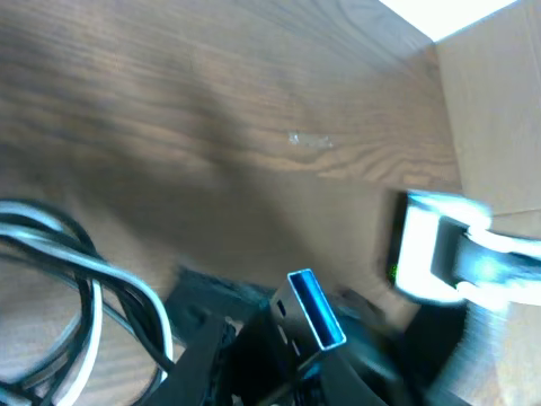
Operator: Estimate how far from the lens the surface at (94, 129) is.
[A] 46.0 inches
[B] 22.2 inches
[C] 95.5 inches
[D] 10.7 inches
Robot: [D] 10.7 inches
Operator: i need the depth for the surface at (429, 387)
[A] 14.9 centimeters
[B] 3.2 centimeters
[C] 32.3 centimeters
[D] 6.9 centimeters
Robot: [A] 14.9 centimeters
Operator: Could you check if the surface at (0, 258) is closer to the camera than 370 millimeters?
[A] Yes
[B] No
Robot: [A] Yes
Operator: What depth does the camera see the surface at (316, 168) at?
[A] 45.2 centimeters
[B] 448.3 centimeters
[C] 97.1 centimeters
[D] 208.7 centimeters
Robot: [A] 45.2 centimeters
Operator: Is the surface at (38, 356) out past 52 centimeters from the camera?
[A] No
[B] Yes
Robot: [A] No
